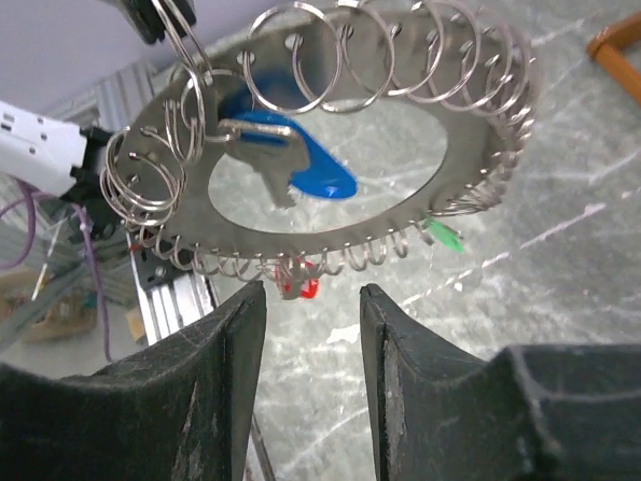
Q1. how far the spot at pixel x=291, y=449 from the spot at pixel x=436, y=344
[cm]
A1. ~39.7 cm

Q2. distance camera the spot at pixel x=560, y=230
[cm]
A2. I'd say 44.0 cm.

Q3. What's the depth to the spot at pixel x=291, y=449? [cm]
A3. Somewhere near 43.0 cm.

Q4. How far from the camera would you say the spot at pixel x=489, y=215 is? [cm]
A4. 46.4 cm or so.

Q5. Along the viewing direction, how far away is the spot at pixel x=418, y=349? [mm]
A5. Roughly 85 mm.

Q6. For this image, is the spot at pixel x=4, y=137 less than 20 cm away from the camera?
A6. No

